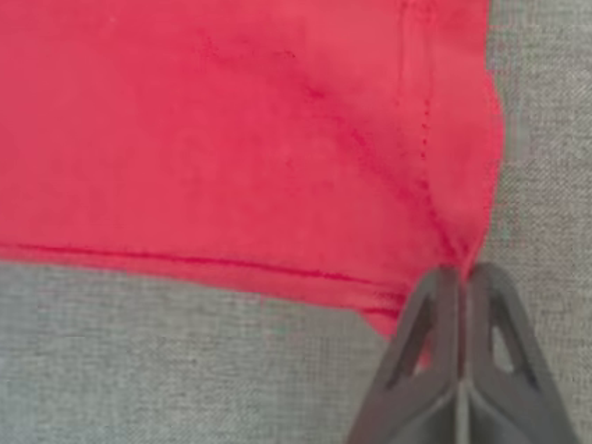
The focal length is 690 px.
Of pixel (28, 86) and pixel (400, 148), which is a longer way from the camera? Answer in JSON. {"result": "pixel (28, 86)"}
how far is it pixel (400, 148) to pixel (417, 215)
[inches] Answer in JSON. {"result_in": 0.6}
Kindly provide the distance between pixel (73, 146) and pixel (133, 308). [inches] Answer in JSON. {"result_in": 1.6}
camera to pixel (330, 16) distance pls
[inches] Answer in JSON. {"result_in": 6.1}
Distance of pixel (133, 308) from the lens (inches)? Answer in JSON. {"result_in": 6.5}
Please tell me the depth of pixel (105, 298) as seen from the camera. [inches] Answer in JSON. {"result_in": 6.6}
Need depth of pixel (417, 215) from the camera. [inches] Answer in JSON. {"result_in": 5.8}
